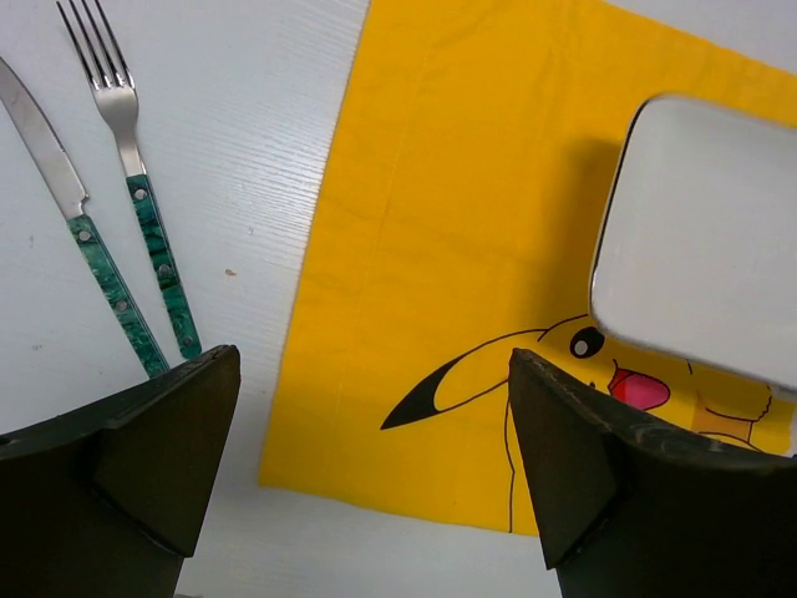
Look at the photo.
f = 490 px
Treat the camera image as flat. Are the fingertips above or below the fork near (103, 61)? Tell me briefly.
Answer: In the camera image, the fingertips are below the fork near (103, 61).
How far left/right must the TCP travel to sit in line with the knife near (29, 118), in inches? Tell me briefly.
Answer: 8.2 in left or so.
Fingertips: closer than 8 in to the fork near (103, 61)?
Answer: No
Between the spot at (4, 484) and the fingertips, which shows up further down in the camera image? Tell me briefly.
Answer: In the camera image, the spot at (4, 484) appears further down.
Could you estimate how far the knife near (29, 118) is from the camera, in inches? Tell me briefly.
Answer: Around 11.2 in.
